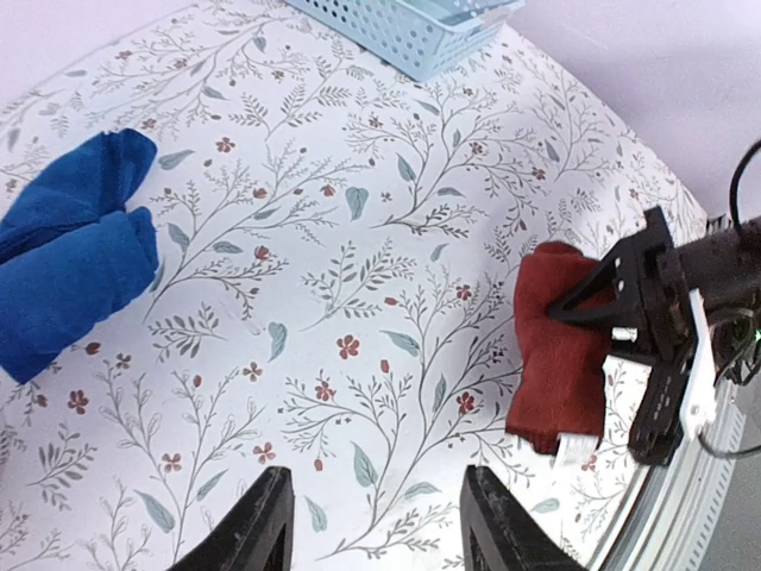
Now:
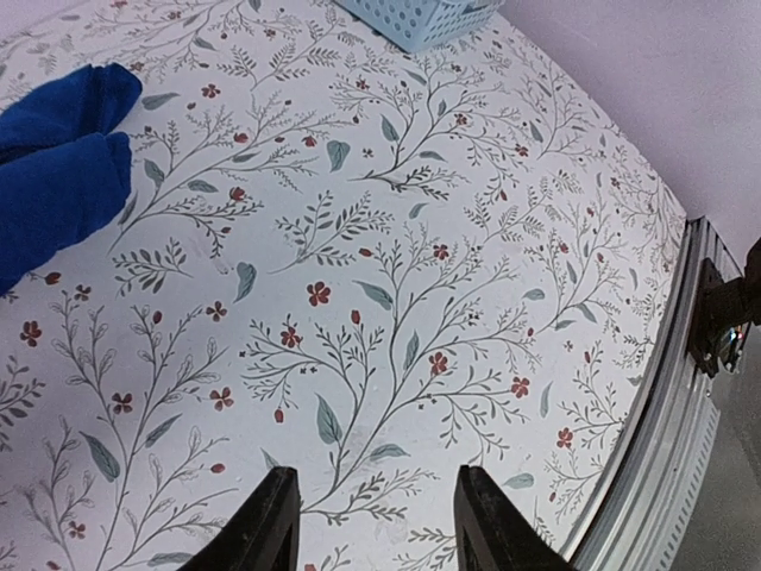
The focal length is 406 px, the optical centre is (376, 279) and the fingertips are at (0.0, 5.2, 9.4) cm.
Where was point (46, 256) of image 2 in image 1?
[85, 331]
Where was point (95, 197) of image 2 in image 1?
[125, 276]
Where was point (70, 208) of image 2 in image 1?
[102, 289]
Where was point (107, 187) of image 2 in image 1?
[136, 265]
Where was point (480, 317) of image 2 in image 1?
[504, 353]
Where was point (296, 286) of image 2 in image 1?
[326, 341]
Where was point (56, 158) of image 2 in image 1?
[82, 243]
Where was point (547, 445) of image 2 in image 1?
[572, 470]
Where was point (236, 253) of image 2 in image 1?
[266, 314]
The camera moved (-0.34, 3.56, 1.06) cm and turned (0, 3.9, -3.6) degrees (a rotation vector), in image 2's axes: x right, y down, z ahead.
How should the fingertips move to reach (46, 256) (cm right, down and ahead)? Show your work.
In image 1: (85, 331)
Lens distortion: too large to triangulate
Depth by eye ≈ 19.5 cm
Right of the camera ≈ -20.6 cm
Down from the camera ≈ -1.5 cm
From the fingertips = (right, down, depth) - fingertips = (-20.6, -1.5, 19.5) - (0.0, 5.2, 9.4) = (-20.6, -6.7, 10.1) cm
Would closing now pinch that exact spot? no
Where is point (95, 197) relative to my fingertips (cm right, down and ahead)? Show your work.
In image 1: (125, 276)
Lens distortion: too large to triangulate
Depth by eye ≈ 19.4 cm
Right of the camera ≈ -16.4 cm
Down from the camera ≈ -4.8 cm
From the fingertips = (right, down, depth) - fingertips = (-16.4, -4.8, 19.4) - (0.0, 5.2, 9.4) = (-16.4, -10.0, 10.0) cm
Would closing now pinch that exact spot? no
